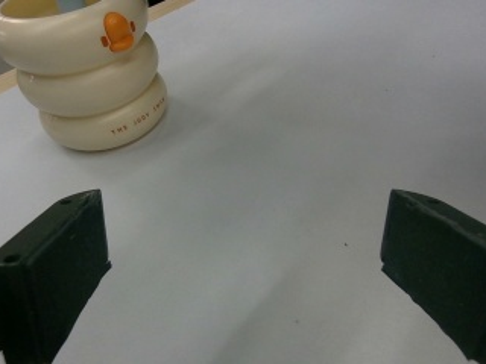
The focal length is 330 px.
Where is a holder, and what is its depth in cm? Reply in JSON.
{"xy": [85, 75], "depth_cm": 21.2}
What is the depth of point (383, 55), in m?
0.318
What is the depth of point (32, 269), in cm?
6.2
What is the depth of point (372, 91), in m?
0.280
